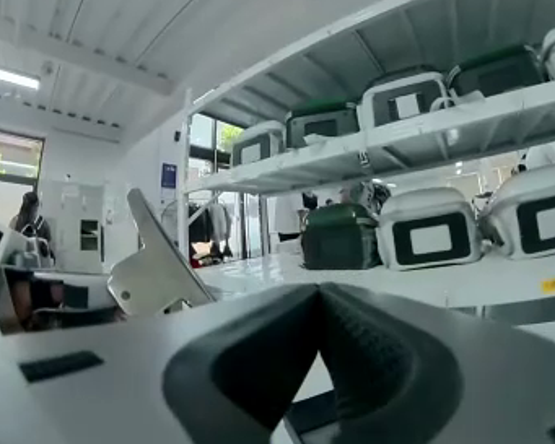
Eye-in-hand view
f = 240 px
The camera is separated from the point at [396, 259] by 0.75 metres.
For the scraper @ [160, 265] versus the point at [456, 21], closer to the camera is the scraper @ [160, 265].
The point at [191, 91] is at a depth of 1.24 metres.
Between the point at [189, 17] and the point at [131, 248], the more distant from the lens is the point at [131, 248].
